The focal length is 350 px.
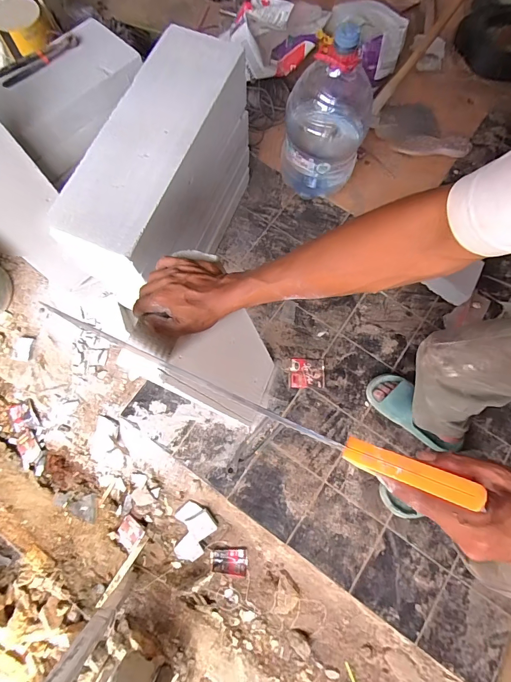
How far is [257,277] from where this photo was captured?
1.404 ft

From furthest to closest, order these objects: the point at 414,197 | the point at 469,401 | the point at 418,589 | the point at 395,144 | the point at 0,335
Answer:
the point at 395,144, the point at 0,335, the point at 418,589, the point at 469,401, the point at 414,197

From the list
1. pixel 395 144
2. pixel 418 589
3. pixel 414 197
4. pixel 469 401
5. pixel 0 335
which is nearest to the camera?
pixel 414 197

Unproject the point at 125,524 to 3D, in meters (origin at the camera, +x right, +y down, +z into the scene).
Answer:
(-0.399, 0.564, 1.067)

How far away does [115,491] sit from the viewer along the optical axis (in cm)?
110.1

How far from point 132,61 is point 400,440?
1.263 m

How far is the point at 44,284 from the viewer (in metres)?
1.152

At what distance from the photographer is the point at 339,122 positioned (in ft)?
3.548

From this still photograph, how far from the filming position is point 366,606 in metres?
0.919

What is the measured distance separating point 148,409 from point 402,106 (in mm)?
1478

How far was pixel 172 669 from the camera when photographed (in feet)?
3.184

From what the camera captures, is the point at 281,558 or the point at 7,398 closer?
the point at 281,558

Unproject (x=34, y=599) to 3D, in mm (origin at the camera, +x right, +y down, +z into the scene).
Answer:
(-627, 731, 983)

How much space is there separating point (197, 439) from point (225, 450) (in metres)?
0.090

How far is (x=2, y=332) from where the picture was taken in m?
1.136

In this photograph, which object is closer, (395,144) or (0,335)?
(0,335)

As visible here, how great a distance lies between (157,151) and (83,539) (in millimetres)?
1117

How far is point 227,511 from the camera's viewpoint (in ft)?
3.352

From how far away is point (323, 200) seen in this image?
1.236 m

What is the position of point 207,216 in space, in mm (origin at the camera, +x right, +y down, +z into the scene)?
(-151, -389, 1086)

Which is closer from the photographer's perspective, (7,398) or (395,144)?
(7,398)

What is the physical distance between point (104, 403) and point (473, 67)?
6.257ft

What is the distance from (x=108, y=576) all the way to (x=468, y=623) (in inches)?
39.74
